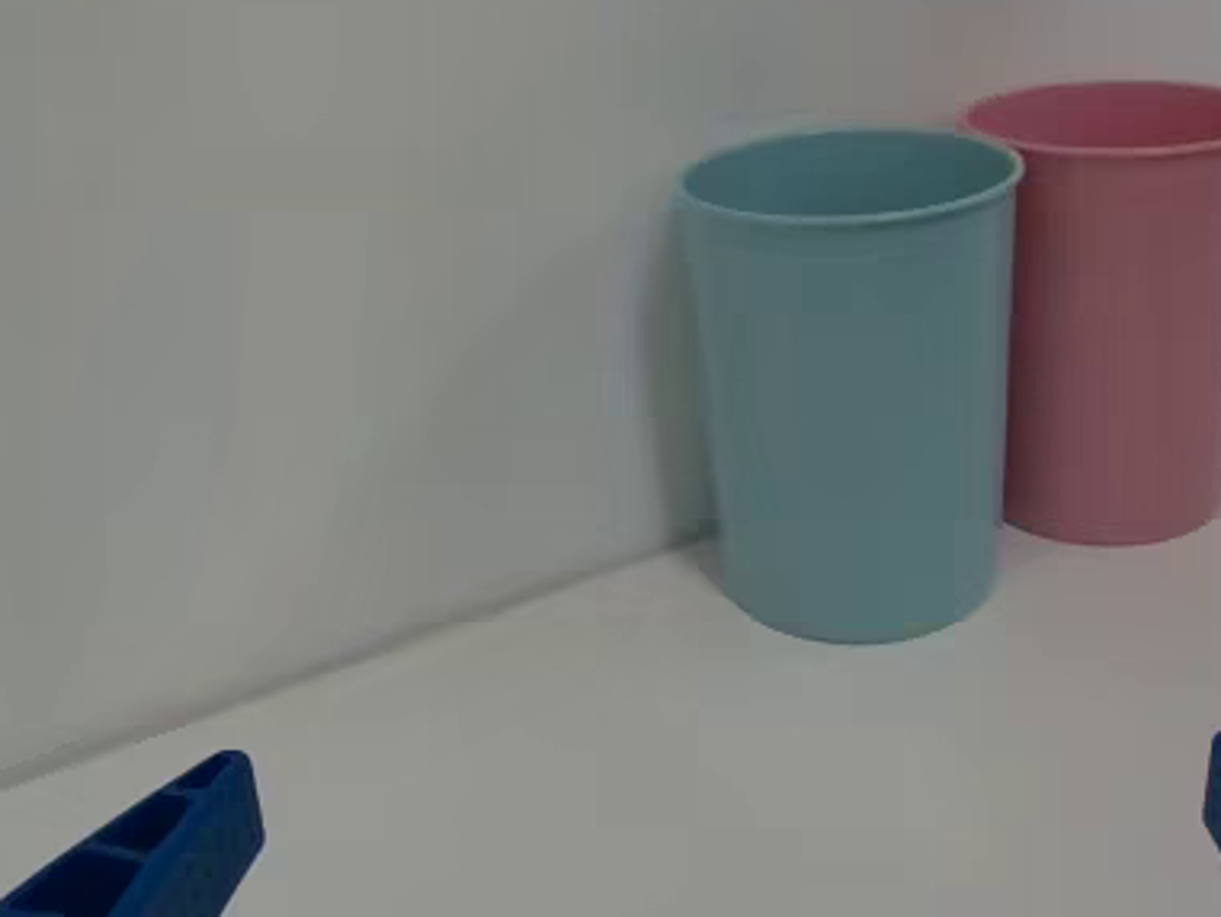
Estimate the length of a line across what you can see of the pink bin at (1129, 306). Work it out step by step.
True span ≈ 27.1 cm
Edge pixels: (1120, 81), (1120, 546)
Span in the image = 546 - 81 = 465 px
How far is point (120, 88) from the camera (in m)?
0.515
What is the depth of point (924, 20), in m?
0.691
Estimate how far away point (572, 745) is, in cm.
58.1
